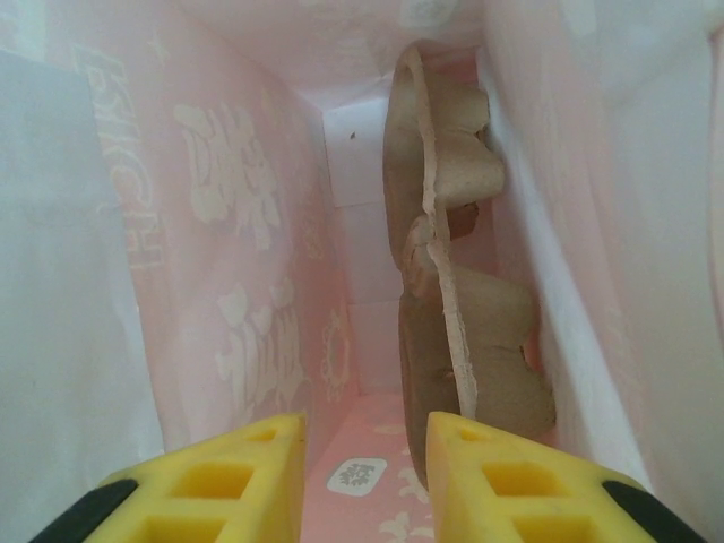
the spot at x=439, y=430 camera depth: 8.1 cm
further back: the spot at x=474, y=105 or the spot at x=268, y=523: the spot at x=474, y=105
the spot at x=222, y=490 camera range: 7.2 cm
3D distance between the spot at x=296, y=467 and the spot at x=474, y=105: 11.2 cm
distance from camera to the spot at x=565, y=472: 6.6 cm
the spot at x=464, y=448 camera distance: 7.4 cm
